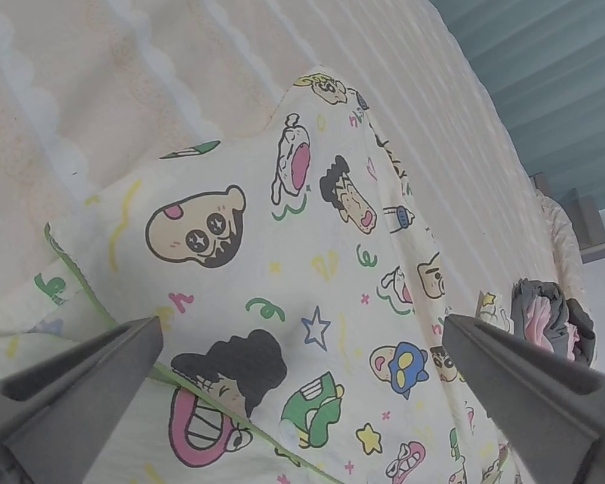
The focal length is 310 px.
Prompt: What's the distance from my viewpoint to the surface at <101, 140> (centimetres)? Format: JSON
Response: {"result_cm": 13.0}

Prompt: From this vantage point, how far off is the surface at <389, 406> (centimetres)? Format: JSON
Response: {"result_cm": 22.4}

Prompt: Give the depth of the surface at <315, 451> relative to the camera. Use centimetres. Format: JSON
Response: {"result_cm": 17.2}

Prompt: How far does the camera sit from the surface at <41, 106> (centimetres)? Format: JSON
Response: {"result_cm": 11.0}

Prompt: Can you tell if the surface at <500, 106> is more than 90 cm away from the camera? Format: JSON
Response: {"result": true}

Prompt: What's the distance to the surface at <465, 348> from the camera position (centimetres)? Format: JSON
Response: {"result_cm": 8.5}

